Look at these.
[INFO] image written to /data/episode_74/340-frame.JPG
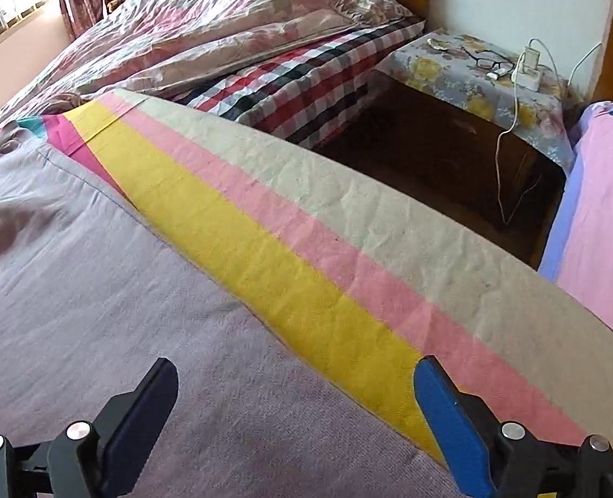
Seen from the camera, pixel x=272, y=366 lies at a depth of 0.130 meters.
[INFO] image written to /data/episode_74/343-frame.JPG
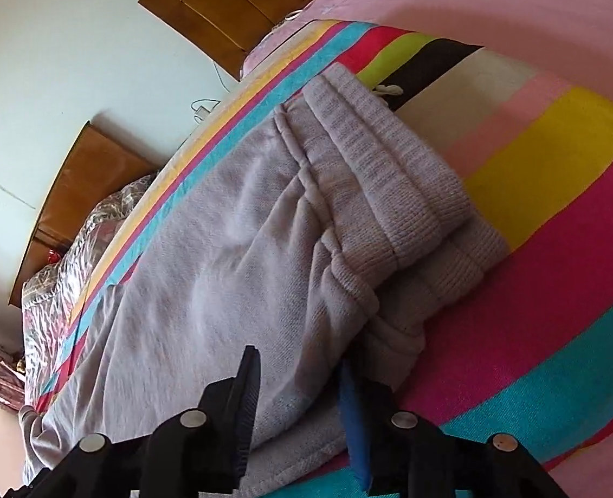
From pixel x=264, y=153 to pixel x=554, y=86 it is 0.179 meters.
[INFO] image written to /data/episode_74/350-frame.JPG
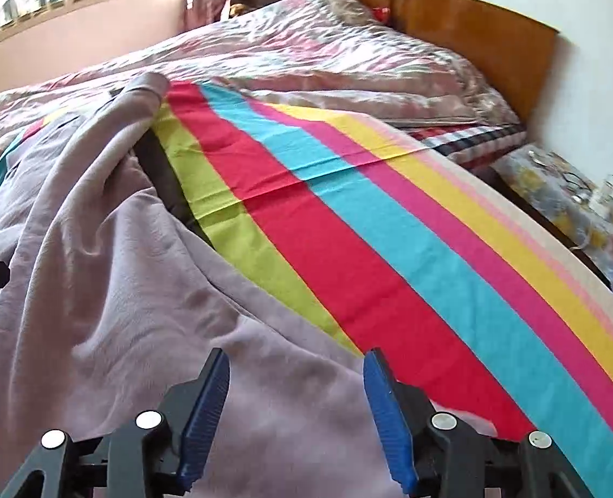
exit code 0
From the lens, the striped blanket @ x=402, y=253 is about 0.270 meters away.
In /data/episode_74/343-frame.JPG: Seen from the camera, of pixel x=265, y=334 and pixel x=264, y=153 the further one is pixel x=264, y=153.
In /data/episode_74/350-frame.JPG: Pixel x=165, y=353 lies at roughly 0.147 meters from the camera.
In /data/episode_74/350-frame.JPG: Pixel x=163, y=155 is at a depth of 0.345 meters.
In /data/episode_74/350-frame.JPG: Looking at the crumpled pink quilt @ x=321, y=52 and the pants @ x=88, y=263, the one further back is the crumpled pink quilt.
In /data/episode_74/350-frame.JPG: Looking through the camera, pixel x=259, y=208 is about 0.300 meters away.
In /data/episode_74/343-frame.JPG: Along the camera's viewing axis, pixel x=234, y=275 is 0.173 meters out.
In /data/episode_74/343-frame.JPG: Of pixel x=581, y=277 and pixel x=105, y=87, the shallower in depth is pixel x=581, y=277.
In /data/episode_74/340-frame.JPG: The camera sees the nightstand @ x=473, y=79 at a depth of 0.707 meters.
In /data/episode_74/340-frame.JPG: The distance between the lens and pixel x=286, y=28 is 0.821 meters.
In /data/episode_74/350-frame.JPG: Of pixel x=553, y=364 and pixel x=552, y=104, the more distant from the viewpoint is pixel x=552, y=104.
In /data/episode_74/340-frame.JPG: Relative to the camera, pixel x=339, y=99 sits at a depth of 0.828 meters.
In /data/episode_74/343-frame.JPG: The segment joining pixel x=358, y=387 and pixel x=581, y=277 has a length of 0.088 meters.
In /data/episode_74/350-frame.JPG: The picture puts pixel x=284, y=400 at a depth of 0.140 meters.
